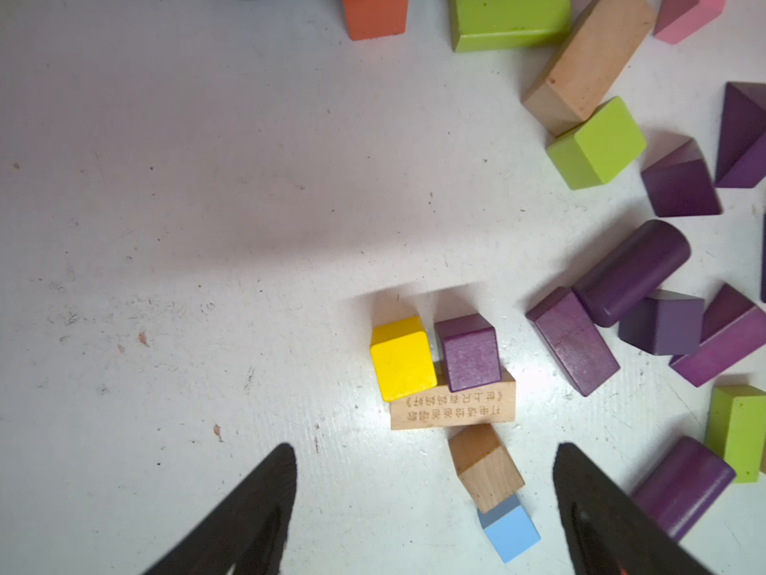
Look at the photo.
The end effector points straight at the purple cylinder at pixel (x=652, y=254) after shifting 12.3 centimeters to the right and 2.1 centimeters up.
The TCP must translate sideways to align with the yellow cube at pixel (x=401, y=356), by 1.1 centimeters to the left.
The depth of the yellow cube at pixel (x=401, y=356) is 16.3 centimeters.
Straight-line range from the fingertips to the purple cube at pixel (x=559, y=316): 12.4 centimeters.
